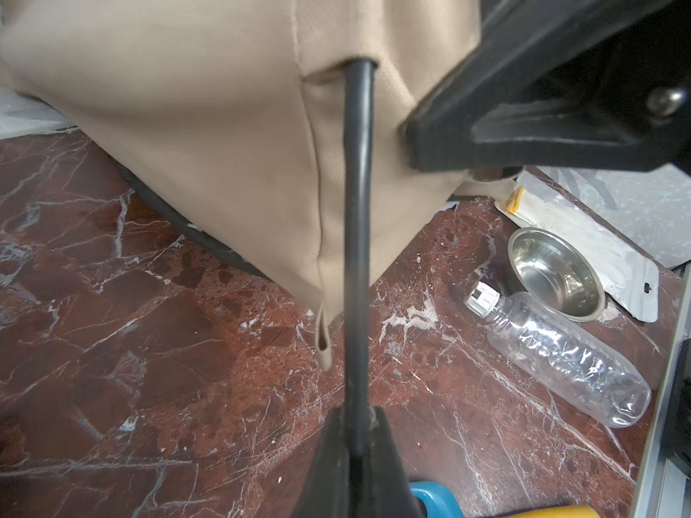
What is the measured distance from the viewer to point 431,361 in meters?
0.313

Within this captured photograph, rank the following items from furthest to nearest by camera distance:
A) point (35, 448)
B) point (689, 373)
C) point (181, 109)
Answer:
1. point (689, 373)
2. point (35, 448)
3. point (181, 109)

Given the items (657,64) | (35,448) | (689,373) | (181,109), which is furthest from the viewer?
(689,373)

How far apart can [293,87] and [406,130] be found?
0.029 m

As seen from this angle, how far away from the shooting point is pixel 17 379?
23.5 cm

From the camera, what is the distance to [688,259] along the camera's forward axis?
20.73 inches

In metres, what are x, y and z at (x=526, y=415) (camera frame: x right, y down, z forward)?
(0.193, 0.156, 0.302)

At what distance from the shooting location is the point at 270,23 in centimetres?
6.4

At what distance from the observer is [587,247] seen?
0.465 metres

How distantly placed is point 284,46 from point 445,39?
0.118ft

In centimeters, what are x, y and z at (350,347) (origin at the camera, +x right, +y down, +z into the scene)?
(0.1, 1.9, 6.6)

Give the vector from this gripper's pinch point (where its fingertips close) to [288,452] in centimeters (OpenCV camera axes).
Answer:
(-5.0, 10.0, 14.8)

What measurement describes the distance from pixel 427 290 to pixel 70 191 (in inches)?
16.62

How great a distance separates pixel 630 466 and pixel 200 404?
435mm

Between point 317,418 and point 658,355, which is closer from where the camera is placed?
point 317,418

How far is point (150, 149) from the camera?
0.123 metres

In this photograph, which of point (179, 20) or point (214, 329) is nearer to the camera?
point (179, 20)

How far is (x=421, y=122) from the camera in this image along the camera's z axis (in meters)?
0.070

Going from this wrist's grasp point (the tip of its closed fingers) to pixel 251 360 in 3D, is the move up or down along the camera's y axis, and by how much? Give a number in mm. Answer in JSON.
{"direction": "down", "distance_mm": 39}

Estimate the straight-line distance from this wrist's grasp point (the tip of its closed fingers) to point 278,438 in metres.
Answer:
0.187

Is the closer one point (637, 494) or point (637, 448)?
point (637, 494)

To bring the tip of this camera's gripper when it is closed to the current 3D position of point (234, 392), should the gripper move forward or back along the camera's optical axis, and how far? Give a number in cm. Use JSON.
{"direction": "forward", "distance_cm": 16.4}

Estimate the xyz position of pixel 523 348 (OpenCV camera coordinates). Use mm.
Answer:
(189, 88, 301)

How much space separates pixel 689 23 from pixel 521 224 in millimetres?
459

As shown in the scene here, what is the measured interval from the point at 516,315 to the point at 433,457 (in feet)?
0.512

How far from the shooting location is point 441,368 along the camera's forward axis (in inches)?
12.25

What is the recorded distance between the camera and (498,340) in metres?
0.314
